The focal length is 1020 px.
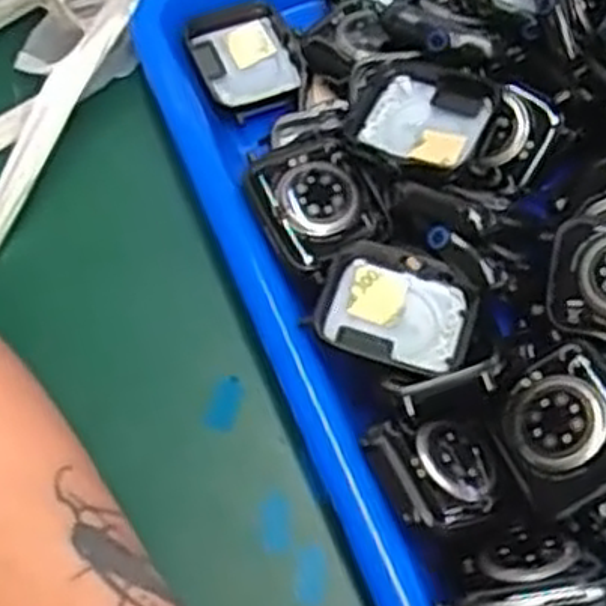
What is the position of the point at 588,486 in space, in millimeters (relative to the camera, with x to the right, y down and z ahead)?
(73, 47, 261)

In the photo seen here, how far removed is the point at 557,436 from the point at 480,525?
0.031 m

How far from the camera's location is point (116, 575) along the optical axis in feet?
0.701

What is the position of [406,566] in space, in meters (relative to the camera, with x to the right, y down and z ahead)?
(0.026, 0.065, 0.256)

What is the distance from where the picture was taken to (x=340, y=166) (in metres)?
0.312

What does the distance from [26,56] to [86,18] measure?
0.031 m

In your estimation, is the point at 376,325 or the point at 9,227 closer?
the point at 376,325

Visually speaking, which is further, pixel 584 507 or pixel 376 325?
pixel 376 325

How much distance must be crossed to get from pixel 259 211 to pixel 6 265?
0.317 ft

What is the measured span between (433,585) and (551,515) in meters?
0.036

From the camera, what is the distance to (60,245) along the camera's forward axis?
35.2 centimetres

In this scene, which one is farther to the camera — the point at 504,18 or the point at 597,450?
the point at 504,18

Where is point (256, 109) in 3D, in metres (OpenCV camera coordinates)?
(-0.016, -0.067, 0.354)

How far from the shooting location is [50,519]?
0.226 meters

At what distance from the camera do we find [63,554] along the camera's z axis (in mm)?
218

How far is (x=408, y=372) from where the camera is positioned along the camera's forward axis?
27.6 cm

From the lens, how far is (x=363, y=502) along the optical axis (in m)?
0.265

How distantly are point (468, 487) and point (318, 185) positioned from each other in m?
0.099

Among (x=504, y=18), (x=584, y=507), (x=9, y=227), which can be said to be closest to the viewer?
(x=584, y=507)

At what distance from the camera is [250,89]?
1.191ft

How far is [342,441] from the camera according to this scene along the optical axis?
0.272 metres

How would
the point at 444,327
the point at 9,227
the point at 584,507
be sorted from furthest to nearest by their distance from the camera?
the point at 9,227, the point at 444,327, the point at 584,507
